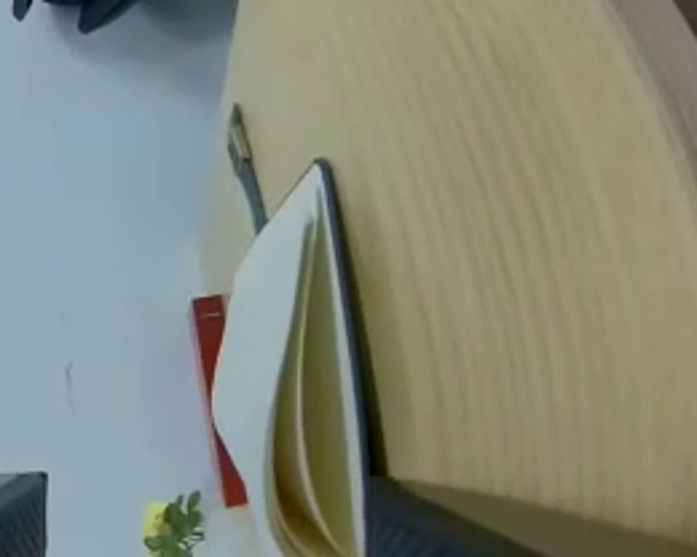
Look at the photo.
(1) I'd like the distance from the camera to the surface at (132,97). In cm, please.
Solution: 59.4 centimeters
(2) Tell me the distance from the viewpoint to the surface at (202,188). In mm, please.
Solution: 616 millimeters
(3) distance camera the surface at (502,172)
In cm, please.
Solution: 7.9 centimeters
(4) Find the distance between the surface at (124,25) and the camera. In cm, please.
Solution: 60.7 centimeters
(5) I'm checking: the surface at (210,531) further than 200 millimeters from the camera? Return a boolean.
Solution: true
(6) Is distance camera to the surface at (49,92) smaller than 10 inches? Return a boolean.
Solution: false
